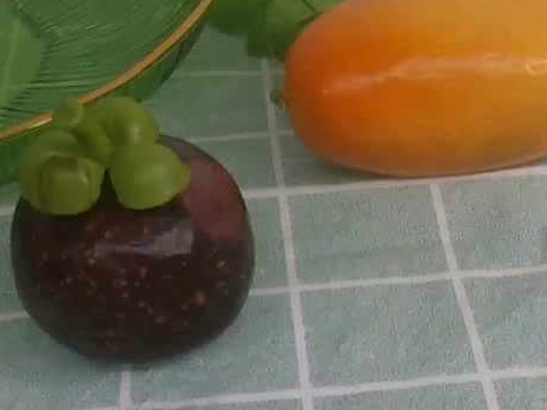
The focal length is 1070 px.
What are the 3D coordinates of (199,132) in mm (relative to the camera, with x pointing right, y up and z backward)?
(-25, 25, -371)

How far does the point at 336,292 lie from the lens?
12.08 inches

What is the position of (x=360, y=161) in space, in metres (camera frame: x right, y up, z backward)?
(0.027, 0.014, -0.337)

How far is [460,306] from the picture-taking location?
0.300 meters

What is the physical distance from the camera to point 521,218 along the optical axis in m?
0.327

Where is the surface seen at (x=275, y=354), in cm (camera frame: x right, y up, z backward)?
(0.0, -4.1, -29.0)

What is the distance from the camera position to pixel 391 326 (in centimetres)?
29.5

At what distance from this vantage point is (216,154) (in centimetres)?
36.1

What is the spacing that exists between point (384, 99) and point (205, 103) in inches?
3.38

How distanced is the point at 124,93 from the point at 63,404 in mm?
101

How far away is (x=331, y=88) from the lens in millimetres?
325

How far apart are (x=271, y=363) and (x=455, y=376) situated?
49mm

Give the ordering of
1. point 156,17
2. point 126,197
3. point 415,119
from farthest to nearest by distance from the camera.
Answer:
1. point 156,17
2. point 415,119
3. point 126,197

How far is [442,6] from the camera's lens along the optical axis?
1.077 ft

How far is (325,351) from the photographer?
29.0 centimetres

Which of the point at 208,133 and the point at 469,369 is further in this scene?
the point at 208,133

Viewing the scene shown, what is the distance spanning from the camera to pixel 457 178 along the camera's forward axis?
34.4 cm

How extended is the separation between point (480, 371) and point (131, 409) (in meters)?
0.093

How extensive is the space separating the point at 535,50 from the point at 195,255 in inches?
4.93

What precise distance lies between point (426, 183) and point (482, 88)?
39 mm

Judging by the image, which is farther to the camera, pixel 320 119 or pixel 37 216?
pixel 320 119

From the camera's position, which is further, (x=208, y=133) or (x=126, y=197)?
(x=208, y=133)

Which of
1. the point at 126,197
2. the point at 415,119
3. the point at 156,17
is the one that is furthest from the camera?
the point at 156,17
